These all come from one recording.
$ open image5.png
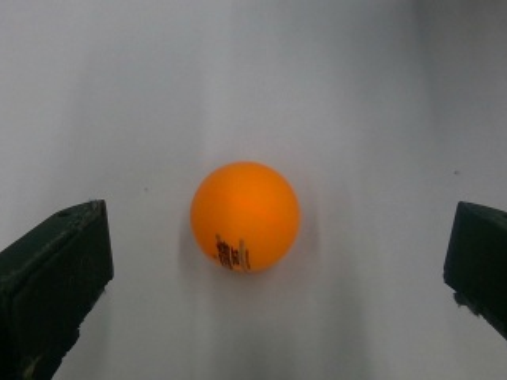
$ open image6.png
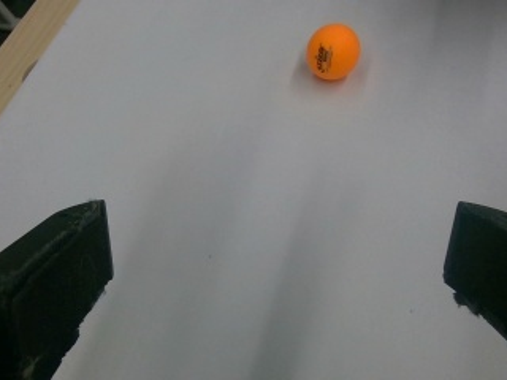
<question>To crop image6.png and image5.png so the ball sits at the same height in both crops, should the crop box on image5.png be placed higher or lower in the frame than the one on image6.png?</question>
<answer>lower</answer>
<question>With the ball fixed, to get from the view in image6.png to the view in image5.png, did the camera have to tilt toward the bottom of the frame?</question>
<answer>no</answer>
